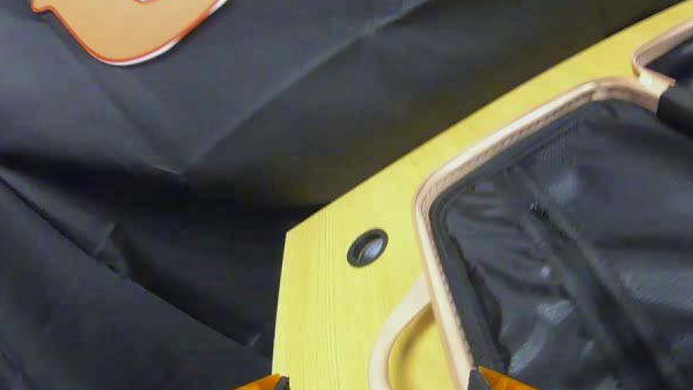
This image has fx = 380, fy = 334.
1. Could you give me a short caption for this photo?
Open suitcase on a table
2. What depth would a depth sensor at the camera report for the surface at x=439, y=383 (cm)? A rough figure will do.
21 cm
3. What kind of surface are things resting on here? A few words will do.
A light yellow wood-look tabletop
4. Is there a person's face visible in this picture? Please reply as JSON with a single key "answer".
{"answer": "no"}
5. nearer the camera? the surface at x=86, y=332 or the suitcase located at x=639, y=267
The suitcase located at x=639, y=267
